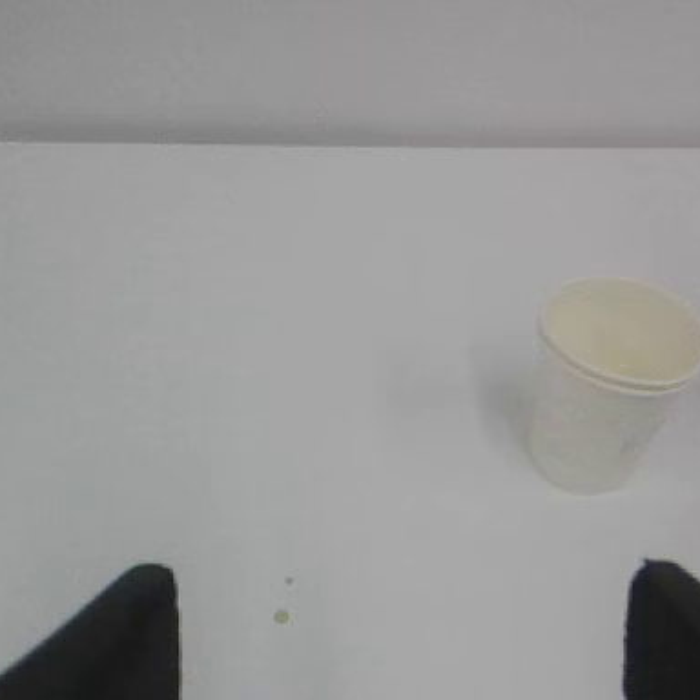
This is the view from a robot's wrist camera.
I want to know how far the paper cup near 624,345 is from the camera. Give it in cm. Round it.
43 cm
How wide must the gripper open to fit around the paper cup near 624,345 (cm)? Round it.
6 cm
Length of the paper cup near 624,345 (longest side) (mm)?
102 mm
